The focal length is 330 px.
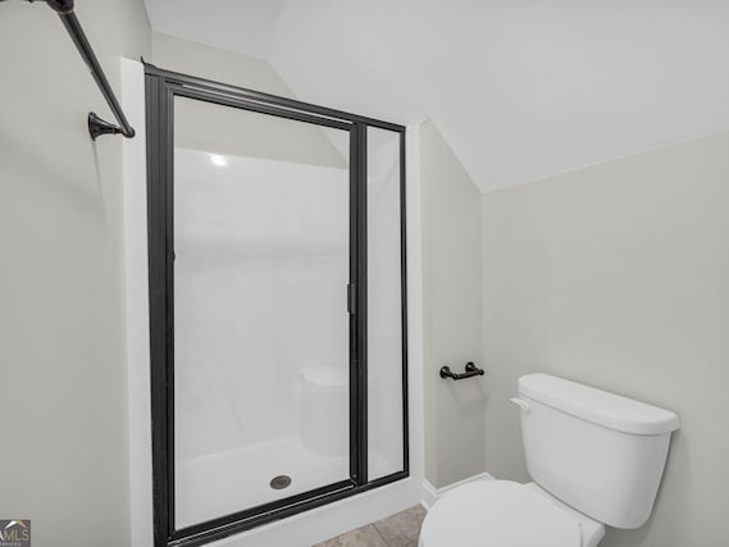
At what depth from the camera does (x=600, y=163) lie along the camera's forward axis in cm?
121

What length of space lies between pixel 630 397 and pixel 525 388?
0.32 m

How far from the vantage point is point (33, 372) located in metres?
0.55

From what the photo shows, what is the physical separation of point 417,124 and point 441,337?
1027 mm

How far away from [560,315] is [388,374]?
31.6 inches

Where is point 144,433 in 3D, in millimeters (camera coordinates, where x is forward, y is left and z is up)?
(1102, 741, -538)

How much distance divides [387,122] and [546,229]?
87 centimetres

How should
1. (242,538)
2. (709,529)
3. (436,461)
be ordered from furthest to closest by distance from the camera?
1. (436,461)
2. (242,538)
3. (709,529)

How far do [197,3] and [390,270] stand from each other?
147cm

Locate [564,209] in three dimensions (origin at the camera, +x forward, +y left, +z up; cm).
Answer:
(133, -79, 25)

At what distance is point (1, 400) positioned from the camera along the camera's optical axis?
47 cm

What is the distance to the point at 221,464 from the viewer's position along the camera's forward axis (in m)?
1.61

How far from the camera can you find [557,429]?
3.85 ft

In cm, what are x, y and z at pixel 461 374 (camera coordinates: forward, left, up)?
(160, -46, -48)

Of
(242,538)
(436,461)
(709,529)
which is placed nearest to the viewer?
(709,529)

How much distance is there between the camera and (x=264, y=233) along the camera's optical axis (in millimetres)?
1730

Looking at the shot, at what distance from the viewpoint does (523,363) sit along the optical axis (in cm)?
151

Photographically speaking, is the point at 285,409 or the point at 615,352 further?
the point at 285,409

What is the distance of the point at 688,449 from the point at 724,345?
338mm

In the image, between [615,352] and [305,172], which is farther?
[305,172]

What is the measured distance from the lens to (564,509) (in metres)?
1.13

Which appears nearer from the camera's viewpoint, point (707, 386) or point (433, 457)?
point (707, 386)

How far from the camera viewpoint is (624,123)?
3.57ft
